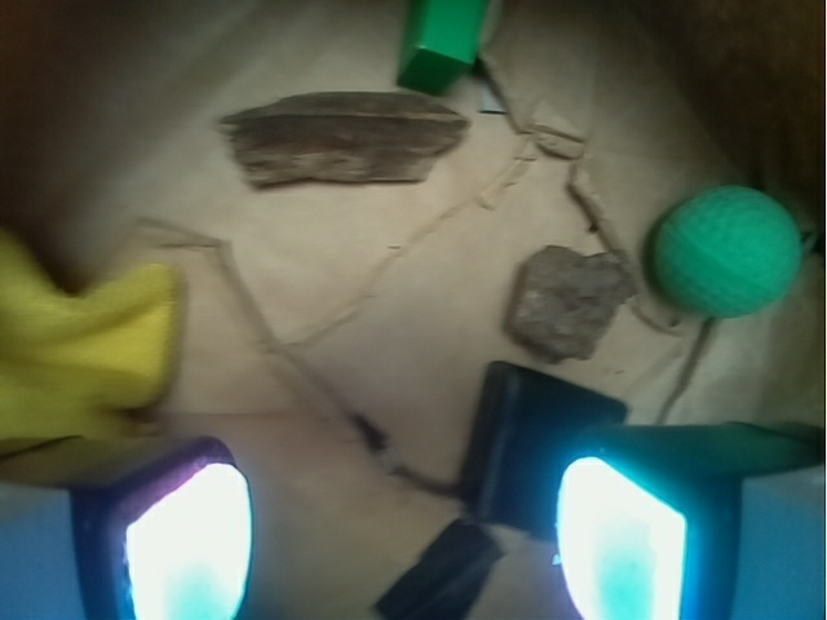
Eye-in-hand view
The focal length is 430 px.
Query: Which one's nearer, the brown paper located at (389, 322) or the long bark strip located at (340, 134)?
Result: the long bark strip
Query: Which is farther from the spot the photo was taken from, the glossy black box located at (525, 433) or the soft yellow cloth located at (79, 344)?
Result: the glossy black box
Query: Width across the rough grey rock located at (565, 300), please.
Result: 31 mm
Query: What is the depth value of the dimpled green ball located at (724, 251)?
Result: 111 mm
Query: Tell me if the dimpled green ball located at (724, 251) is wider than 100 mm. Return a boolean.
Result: false
